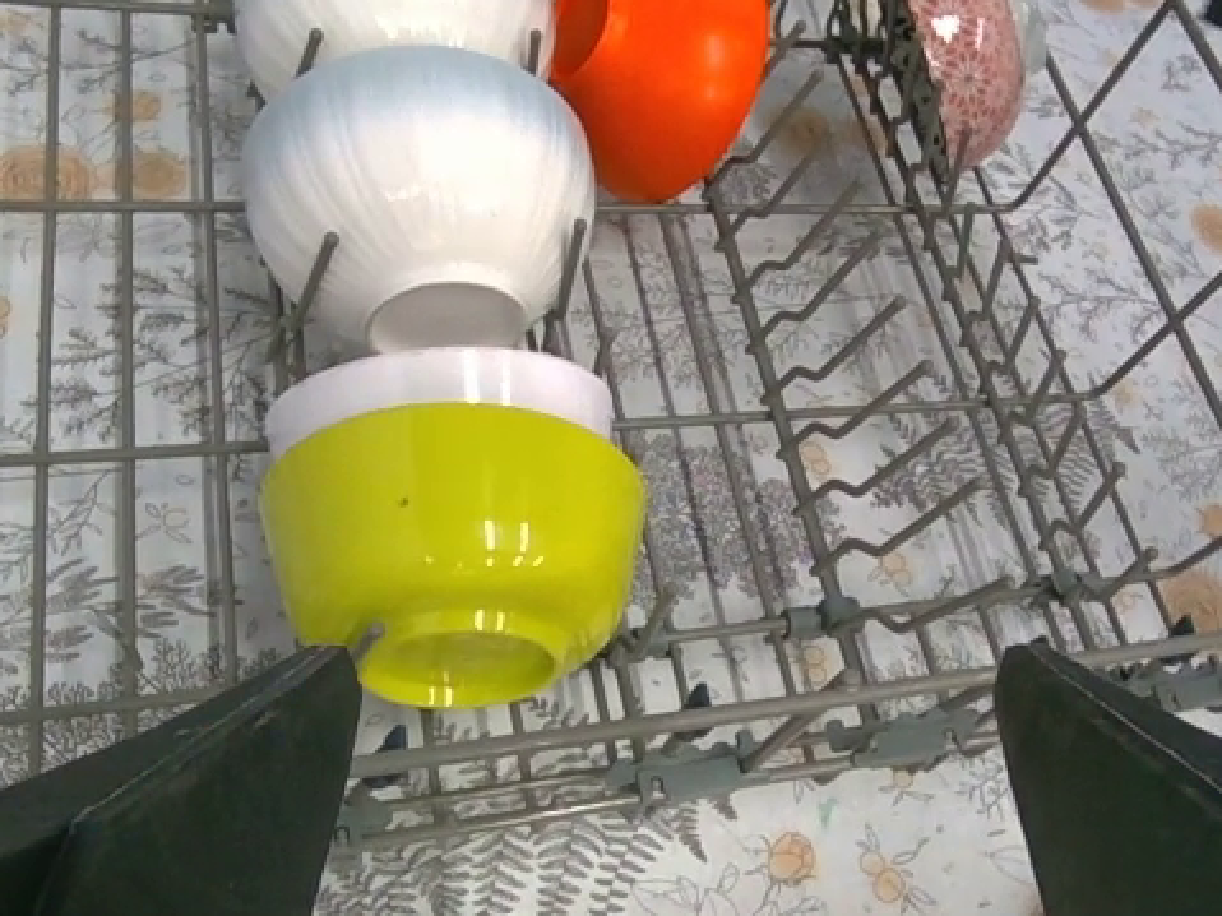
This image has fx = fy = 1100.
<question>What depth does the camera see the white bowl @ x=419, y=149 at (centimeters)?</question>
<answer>32.6cm</answer>
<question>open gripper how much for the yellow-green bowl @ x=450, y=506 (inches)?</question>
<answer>3.8in</answer>
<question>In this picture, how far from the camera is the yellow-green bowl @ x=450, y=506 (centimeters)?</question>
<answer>28.0cm</answer>
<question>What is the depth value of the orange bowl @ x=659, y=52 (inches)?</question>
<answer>16.9in</answer>
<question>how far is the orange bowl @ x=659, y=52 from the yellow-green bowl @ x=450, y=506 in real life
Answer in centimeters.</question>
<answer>24.0cm</answer>
